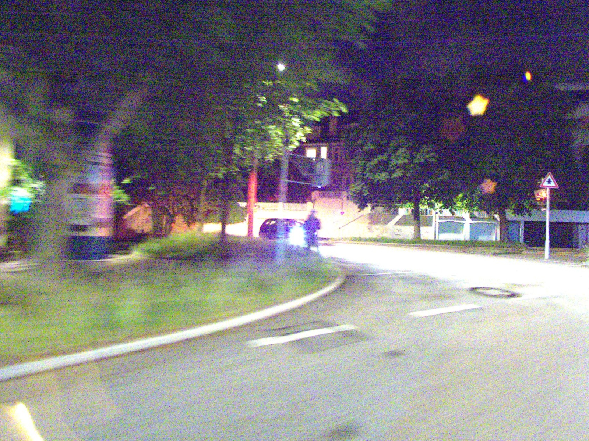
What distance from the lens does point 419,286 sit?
842 cm

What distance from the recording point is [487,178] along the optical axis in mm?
23102

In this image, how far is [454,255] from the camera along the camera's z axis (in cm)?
1561

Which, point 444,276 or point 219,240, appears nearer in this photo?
point 444,276

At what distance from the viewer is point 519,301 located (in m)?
6.99

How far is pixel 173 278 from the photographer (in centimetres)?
718

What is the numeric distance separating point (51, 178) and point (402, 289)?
272 inches

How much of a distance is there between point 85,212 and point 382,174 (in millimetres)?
22598

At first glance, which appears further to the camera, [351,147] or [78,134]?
[351,147]

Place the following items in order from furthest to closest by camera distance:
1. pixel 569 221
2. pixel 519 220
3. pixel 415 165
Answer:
1. pixel 569 221
2. pixel 519 220
3. pixel 415 165

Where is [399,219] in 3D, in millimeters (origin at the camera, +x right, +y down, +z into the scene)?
(10748, -129, 36459)

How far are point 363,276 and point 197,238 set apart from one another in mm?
9620

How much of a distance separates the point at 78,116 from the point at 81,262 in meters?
3.67

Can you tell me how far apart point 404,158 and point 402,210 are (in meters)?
14.8

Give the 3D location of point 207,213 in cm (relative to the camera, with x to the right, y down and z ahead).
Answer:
(-964, -71, 4097)

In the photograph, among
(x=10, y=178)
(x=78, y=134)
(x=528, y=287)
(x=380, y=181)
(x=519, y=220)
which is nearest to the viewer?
(x=528, y=287)

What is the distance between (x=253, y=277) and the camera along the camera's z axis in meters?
7.74

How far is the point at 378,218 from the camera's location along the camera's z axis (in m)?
36.9

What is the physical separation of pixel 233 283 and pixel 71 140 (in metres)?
6.21

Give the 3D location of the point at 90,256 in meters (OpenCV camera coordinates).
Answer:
(-5.43, 0.94, 9.99)

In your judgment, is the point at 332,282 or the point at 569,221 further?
the point at 569,221

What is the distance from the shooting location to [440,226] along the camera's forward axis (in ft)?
117

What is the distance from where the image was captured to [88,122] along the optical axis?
32.6 feet
